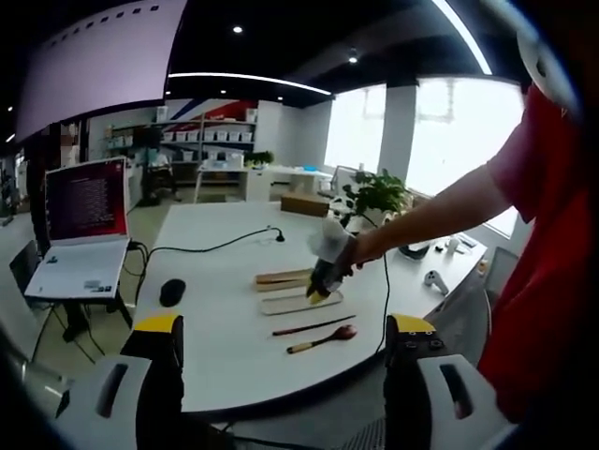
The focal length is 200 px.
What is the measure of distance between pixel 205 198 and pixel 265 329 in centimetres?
388.0

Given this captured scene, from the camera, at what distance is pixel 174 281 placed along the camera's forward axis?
47.5 centimetres

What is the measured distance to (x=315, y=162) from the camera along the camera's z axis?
5161 millimetres

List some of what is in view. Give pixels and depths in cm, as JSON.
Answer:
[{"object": "counter", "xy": [215, 328], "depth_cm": 38.9}]

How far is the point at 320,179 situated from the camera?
357.7cm

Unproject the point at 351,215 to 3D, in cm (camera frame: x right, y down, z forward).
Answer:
(34.8, -6.8, 112.1)

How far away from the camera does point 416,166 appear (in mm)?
2414

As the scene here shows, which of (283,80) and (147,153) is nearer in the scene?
(147,153)

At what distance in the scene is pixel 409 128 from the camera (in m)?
2.339

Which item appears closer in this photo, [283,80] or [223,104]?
[283,80]

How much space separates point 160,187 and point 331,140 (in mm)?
4288

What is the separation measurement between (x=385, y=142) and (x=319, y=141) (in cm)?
241.0

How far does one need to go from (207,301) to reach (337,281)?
33.7 cm

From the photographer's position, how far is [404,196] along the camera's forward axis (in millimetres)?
1079

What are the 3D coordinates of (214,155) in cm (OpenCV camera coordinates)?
(-225.8, -209.5, 522.4)

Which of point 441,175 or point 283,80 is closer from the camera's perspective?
point 441,175

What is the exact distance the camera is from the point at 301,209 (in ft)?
4.053

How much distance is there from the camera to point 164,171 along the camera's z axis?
151.00 inches
